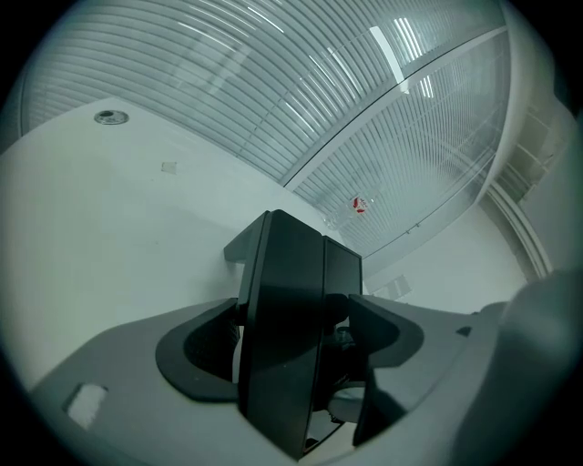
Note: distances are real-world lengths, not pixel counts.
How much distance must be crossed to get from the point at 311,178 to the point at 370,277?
5.138 feet

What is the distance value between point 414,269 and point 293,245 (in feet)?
6.303

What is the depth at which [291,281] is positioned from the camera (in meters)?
0.093

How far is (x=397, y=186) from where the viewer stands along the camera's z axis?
1.718 feet

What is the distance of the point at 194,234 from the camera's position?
0.120 metres

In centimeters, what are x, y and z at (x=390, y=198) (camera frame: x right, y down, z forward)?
(48.1, -16.6, 58.3)

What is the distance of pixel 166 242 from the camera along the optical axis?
3.68 inches

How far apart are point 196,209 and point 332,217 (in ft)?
1.352

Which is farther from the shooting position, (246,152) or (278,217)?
(246,152)

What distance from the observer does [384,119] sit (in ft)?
0.952

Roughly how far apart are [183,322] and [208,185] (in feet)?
0.576

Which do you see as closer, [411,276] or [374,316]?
[374,316]

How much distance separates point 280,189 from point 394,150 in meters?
0.435

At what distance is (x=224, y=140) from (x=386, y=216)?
823 millimetres

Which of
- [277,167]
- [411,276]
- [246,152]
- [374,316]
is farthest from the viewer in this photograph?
[411,276]

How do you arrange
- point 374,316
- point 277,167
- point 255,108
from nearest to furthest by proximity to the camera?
point 374,316 → point 255,108 → point 277,167

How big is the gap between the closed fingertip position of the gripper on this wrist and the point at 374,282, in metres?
1.726

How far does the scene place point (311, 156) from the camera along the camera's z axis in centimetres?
34.7

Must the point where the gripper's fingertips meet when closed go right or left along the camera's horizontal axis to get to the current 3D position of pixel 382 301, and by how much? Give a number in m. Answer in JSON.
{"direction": "right", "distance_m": 0.054}

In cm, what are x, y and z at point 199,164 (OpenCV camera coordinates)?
(-14.3, -10.6, 17.6)

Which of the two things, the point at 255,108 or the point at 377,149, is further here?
the point at 377,149

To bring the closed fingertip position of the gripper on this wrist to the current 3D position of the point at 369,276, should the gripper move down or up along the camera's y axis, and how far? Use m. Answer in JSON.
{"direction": "down", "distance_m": 0.481}

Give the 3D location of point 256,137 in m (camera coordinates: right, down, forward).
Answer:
(-0.086, -0.226, 0.285)

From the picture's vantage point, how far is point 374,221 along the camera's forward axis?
70.6 centimetres

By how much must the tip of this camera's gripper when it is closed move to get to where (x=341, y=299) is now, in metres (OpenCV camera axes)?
(0.036, 0.007, 0.002)

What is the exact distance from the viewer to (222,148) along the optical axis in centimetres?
27.6

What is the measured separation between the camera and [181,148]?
159 millimetres
